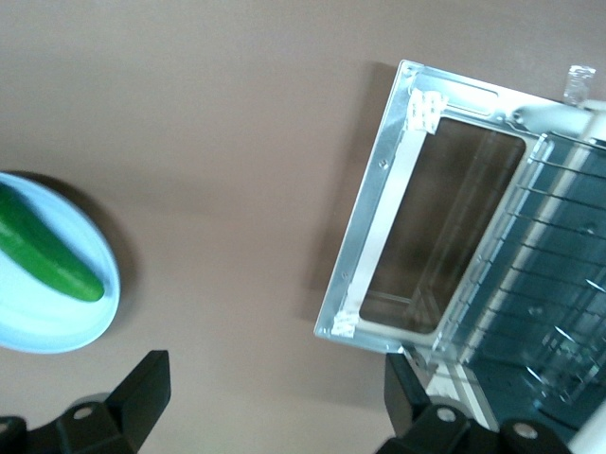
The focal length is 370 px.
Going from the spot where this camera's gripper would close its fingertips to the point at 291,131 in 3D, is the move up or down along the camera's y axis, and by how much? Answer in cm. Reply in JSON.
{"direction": "up", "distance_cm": 14.6}

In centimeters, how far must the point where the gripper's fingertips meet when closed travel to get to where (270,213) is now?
24.4

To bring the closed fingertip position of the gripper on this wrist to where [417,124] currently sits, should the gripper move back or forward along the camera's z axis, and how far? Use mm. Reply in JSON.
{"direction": "forward", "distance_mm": 159}

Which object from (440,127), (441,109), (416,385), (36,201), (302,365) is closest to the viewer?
(416,385)

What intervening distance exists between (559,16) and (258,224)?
0.331m

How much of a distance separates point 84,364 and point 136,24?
42.4 cm

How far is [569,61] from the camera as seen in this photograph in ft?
1.060

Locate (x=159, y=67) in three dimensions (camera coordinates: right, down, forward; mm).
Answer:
(-134, -146, 329)

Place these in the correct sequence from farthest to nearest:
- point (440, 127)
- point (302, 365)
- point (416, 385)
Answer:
point (302, 365) → point (440, 127) → point (416, 385)

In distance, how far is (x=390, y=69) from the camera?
0.329 metres

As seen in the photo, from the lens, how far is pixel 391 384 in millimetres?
126

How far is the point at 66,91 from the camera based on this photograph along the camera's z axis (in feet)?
1.111

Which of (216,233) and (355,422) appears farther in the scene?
(355,422)

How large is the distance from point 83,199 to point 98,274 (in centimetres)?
8.8

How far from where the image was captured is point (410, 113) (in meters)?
0.311

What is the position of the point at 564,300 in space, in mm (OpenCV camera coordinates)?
(261, 74, 366)

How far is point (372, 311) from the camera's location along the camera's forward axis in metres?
0.440

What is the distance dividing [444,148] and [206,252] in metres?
0.273

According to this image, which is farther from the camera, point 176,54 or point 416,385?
point 176,54

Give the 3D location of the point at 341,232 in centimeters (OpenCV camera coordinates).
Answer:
(3.7, 0.5, 39.7)

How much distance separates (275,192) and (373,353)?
24.6cm

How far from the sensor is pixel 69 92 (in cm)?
33.9

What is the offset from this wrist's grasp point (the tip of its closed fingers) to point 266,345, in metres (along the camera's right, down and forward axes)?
(-0.042, 0.097, 0.307)

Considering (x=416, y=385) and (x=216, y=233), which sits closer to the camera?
(x=416, y=385)

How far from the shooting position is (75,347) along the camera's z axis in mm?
432

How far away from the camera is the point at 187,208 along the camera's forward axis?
385 millimetres

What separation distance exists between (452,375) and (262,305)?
0.230 m
